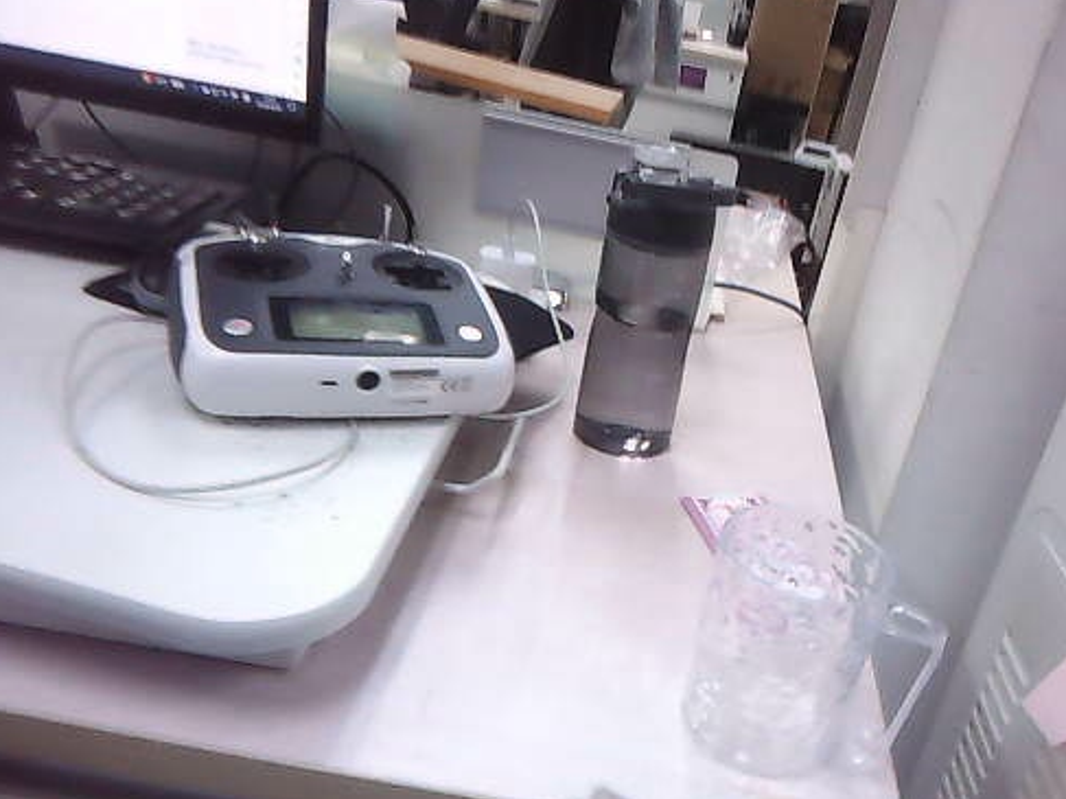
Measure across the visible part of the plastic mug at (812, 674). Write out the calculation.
True size ≈ 11.5 cm
Edges: (791, 774), (846, 524)
Size in the image = √((846 − 791)² + (774 − 524)²) = 256 px
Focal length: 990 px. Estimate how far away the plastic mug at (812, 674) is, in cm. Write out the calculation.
Distance = focal length × true size ÷ size in the image = 990 × 11.5 ÷ 256 = 44.5 cm
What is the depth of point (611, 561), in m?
0.576
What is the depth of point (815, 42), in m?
4.534
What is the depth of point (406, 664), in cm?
46.6
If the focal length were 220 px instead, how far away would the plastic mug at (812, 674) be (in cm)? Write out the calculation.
Distance = focal length × true size ÷ size in the image = 220 × 11.5 ÷ 256 = 9.9 cm
